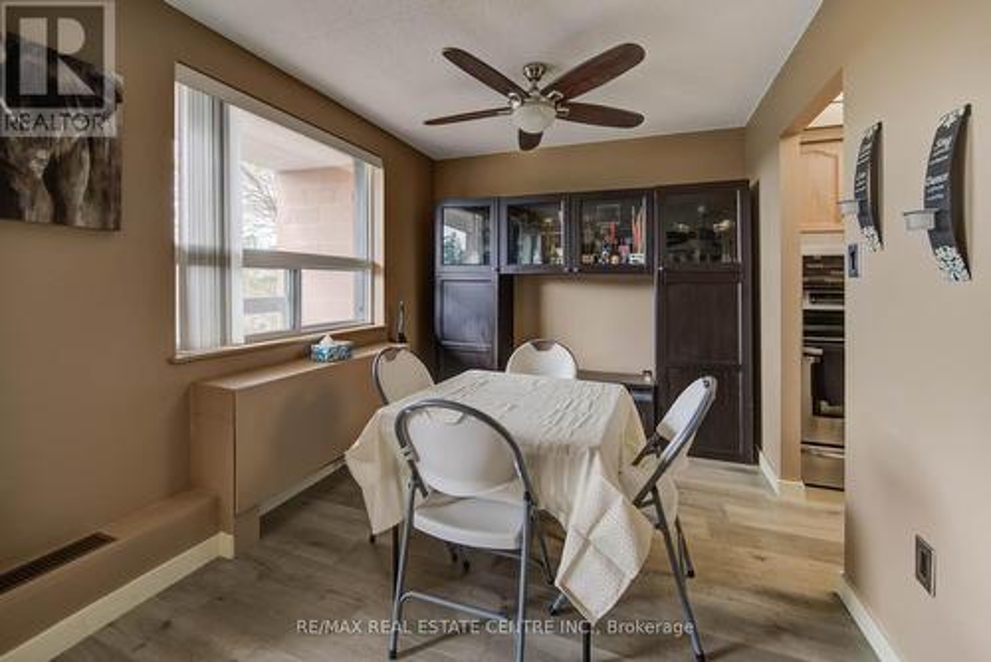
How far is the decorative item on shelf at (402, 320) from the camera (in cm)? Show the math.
Edges: (402, 301), (401, 343)
True size ~ 35.3 cm
Apparent size = sqrt((402 - 401)**2 + (343 - 301)**2) = 42 px
Focal length ~ 460 px
Depth = focal length * true size / apparent size = 460 * 35.3 / 42 = 386.6 cm
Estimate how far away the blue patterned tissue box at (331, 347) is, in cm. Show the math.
Edges: (309, 349), (353, 348)
True size ~ 27.1 cm
Apparent size = sqrt((353 - 309)**2 + (349 - 348)**2) = 44 px
Depth = focal length * true size / apparent size = 460 * 27.1 / 44 = 283.3 cm
